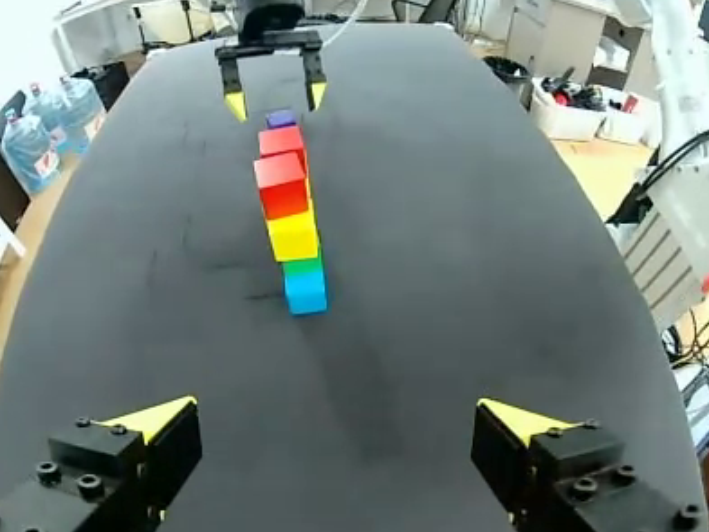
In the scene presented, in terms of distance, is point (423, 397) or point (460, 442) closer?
point (460, 442)

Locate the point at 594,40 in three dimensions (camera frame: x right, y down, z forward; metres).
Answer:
(1.345, -1.236, 1.513)

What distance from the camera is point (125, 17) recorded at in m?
2.239

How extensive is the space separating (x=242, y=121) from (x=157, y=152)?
0.124 metres

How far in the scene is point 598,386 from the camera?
267mm

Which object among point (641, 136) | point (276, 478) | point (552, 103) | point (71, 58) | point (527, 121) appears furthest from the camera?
point (71, 58)

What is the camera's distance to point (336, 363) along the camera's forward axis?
28.6 centimetres

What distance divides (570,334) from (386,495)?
0.685ft

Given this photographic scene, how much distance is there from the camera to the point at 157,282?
32.6cm

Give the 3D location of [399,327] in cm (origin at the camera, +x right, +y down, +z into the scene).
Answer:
(3.7, 5.0, 30.5)

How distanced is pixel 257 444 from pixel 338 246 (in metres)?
0.190

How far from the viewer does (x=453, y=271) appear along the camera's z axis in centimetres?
33.8

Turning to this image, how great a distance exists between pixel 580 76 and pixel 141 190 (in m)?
2.248

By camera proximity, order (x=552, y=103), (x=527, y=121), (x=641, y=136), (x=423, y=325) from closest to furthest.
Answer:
(x=423, y=325)
(x=527, y=121)
(x=552, y=103)
(x=641, y=136)

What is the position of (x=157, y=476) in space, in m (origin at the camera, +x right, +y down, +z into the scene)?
(-0.045, 0.049, 0.069)

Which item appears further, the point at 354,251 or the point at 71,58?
the point at 71,58

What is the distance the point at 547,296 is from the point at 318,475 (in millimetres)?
250

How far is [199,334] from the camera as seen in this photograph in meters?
0.297

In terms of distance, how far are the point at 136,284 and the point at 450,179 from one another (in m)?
0.350

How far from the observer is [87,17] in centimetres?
198.2

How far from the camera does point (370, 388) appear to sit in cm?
27.4

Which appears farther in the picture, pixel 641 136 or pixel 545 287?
pixel 641 136

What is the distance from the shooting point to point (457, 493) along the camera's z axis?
0.739 feet
